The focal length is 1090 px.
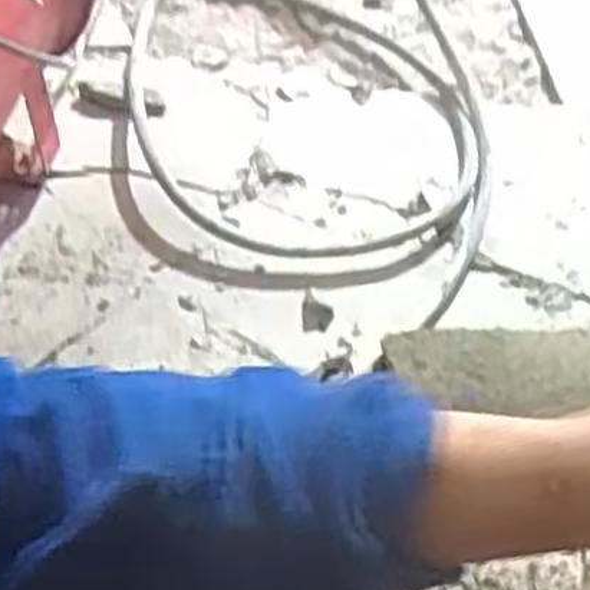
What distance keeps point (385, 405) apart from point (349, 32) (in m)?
0.85

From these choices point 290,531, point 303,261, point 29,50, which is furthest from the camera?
point 303,261

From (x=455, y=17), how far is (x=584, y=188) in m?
0.26

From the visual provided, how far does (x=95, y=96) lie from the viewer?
1.01 meters

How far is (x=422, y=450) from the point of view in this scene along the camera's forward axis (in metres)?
0.33

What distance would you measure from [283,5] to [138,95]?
0.23m

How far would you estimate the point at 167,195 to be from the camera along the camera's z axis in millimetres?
954

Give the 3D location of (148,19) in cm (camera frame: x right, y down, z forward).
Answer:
(-15.0, -28.1, 111.2)

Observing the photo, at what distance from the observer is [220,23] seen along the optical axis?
1.12 metres

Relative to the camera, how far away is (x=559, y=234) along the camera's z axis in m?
0.98

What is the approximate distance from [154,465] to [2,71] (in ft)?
1.71

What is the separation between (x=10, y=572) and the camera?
31.2 cm

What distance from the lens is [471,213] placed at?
0.97 meters

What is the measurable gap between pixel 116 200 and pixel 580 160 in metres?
0.43

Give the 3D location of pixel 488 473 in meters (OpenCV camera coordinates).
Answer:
(0.058, 0.053, 0.325)

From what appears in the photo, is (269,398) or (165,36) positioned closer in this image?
(269,398)

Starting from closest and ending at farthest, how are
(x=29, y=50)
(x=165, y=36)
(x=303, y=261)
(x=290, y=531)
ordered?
(x=290, y=531) → (x=29, y=50) → (x=303, y=261) → (x=165, y=36)

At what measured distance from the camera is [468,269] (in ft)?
3.11

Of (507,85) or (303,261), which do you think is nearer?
(303,261)

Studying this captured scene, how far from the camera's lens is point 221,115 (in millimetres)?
1032

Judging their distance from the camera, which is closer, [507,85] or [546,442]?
[546,442]

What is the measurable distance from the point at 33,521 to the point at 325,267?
2.054 feet

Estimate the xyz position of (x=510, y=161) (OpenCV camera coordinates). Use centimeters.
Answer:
(19.9, -12.3, 102.1)
